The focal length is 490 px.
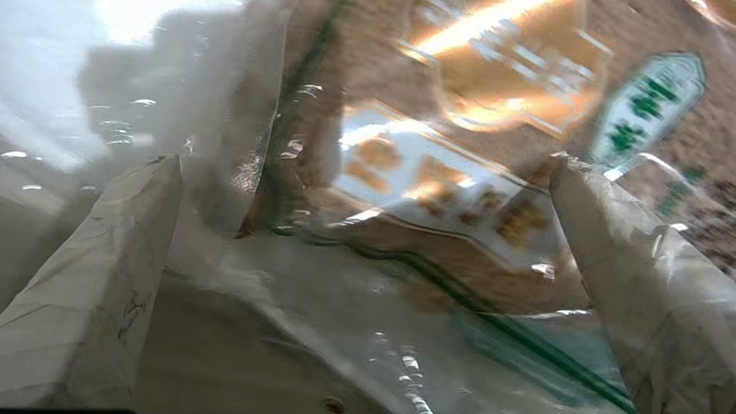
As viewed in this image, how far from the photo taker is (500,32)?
13.9 centimetres

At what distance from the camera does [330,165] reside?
14.1 centimetres

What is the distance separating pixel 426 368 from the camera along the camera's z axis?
0.16 meters

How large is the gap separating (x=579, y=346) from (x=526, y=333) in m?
0.02

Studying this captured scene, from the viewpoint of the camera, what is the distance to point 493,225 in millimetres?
148

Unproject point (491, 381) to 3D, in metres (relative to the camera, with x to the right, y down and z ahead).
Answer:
(0.040, 0.057, 0.163)

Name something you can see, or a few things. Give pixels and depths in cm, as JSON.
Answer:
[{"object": "bag", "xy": [485, 118], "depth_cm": 14.4}]

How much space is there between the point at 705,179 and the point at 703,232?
0.02m

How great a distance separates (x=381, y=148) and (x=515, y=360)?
0.08 m

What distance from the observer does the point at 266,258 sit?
0.15 meters

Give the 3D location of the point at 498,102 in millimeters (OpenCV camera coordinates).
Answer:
(38, -30, 144)

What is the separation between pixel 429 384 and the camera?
16.2 centimetres

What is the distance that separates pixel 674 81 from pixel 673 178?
0.03m

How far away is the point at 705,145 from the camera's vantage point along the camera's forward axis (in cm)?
15.3

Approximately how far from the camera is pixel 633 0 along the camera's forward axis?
0.14m
